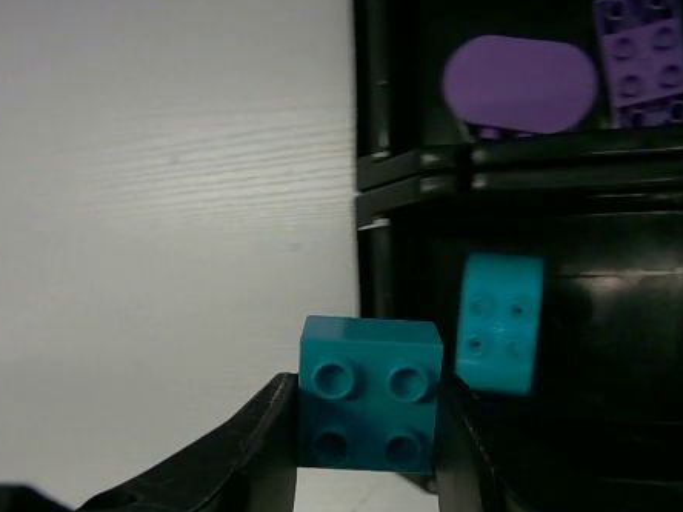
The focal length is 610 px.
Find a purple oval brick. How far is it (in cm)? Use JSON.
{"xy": [522, 85], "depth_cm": 25.3}
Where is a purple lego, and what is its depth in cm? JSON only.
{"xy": [639, 23], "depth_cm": 25.2}
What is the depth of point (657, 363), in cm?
27.5
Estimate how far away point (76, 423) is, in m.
0.351
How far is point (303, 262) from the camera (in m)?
0.317
